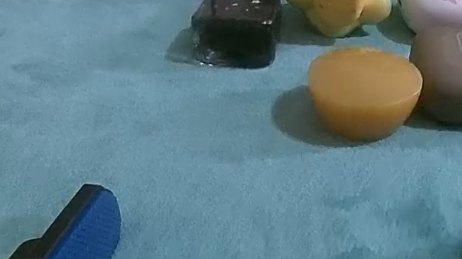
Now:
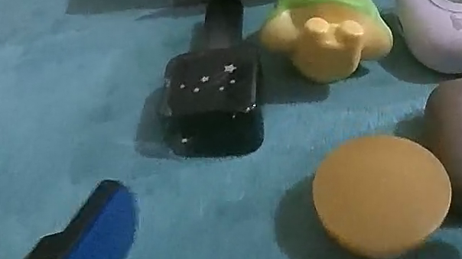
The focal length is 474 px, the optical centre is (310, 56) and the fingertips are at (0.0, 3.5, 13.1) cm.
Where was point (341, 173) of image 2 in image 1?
[332, 63]
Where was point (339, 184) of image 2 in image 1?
[330, 69]
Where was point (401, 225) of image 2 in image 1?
[375, 95]
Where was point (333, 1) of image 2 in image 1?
out of view
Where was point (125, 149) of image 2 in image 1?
[156, 56]
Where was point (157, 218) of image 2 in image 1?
[174, 95]
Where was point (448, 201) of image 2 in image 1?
[419, 88]
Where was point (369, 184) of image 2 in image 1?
[353, 70]
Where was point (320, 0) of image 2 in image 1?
out of view
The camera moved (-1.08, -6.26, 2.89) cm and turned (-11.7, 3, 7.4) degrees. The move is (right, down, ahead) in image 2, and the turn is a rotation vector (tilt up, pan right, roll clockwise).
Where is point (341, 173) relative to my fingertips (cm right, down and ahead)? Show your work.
Same point in image 1: (332, 63)
Lens distortion: small
Corrected for the turn = (332, 63) rotated by (11.7, -3, -7.4) degrees = (302, -36)
Disparity in y = -36 - 173 = -209 px
Pixels from centre = -36 - 56 = -92 px
Depth = (focal length · move down - pixels from centre · move ahead) / disparity = (474 · (-6.26) - (-92) · 2.89) / (-209) = (-2967.24 - (-265.88)) / (-209) = -2701.36 / (-209) = 12.9 cm
Right of the camera = (x - centre x) · depth / focal length = (341 - 310) · 12.9 / 474 = 0.8 cm
Down from the camera = (y - centre y) · depth / focal length = (173 - 56) · 12.9 / 474 = 3.2 cm
From the fingertips = (right, down, depth) - fingertips = (0.8, 3.2, 12.9) - (0.0, 3.5, 13.1) = (0.8, -0.3, -0.2) cm
If I closed now, would that point be between the fingertips? yes
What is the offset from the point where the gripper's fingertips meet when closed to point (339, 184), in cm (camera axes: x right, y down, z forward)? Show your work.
Same point in image 1: (330, 69)
Lens distortion: small
Corrected for the turn = (330, 69) rotated by (11.7, -3, -7.4) degrees = (300, -30)
Disparity in y = -30 - 184 = -214 px
Pixels from centre = -30 - 56 = -86 px
Depth = (focal length · move down - pixels from centre · move ahead) / disparity = (474 · (-6.26) - (-86) · 2.89) / (-214) = (-2967.24 - (-248.54)) / (-214) = -2718.7 / (-214) = 12.7 cm
Right of the camera = (x - centre x) · depth / focal length = (339 - 310) · 12.7 / 474 = 0.8 cm
Down from the camera = (y - centre y) · depth / focal length = (184 - 56) · 12.7 / 474 = 3.4 cm
From the fingertips = (right, down, depth) - fingertips = (0.8, 3.4, 12.7) - (0.0, 3.5, 13.1) = (0.8, -0.1, -0.4) cm
If I closed now, would that point be between the fingertips? yes
